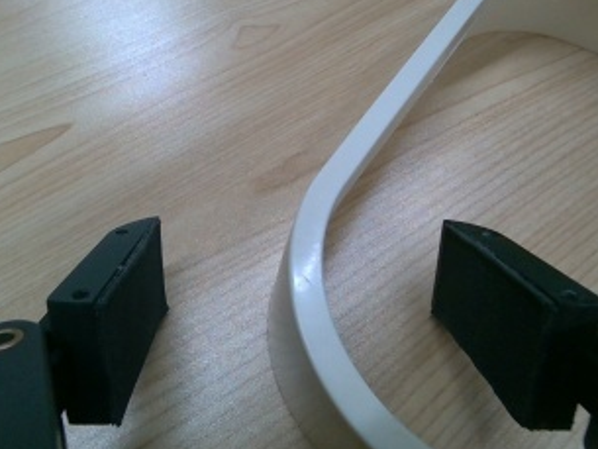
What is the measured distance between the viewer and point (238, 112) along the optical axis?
138 millimetres

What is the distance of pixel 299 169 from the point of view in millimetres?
129

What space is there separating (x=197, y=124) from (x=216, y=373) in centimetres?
7.7

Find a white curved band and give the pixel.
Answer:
(318,273)

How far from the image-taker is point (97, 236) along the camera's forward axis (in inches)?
4.37

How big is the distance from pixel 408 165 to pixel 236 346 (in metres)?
0.07

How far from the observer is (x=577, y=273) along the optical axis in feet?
0.40

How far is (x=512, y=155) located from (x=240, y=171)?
0.09 meters

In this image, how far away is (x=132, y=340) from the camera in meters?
0.07

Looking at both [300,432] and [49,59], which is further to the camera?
[49,59]

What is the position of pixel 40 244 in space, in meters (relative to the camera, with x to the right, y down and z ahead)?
(-0.069, 0.005, 0.108)

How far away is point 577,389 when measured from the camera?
6.9cm

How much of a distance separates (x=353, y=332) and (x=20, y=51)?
0.15 m

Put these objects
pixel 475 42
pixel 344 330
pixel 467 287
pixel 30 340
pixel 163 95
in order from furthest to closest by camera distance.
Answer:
pixel 475 42 > pixel 163 95 > pixel 344 330 > pixel 467 287 > pixel 30 340

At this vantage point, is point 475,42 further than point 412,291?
Yes

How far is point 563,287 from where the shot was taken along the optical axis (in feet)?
0.23

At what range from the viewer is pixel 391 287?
113mm

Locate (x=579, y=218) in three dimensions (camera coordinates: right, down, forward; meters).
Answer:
(0.080, -0.002, 0.129)
